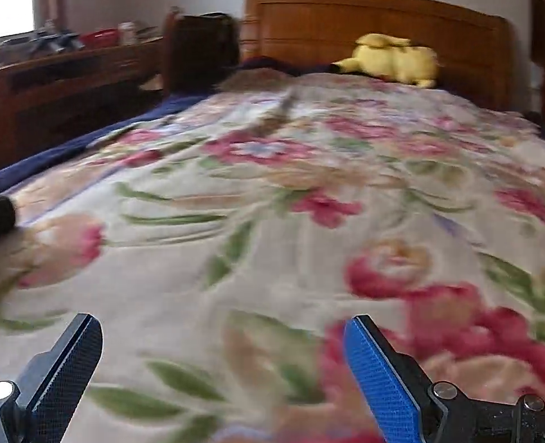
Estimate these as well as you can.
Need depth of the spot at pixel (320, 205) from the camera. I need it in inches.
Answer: 12.8 inches
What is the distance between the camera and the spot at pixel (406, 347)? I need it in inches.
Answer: 6.8 inches
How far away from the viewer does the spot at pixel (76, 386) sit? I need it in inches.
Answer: 3.1 inches
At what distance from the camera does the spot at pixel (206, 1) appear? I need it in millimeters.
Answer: 1817 millimeters
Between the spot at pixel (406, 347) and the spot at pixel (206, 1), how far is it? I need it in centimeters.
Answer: 219.3 centimeters
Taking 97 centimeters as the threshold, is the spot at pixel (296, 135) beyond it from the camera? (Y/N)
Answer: N
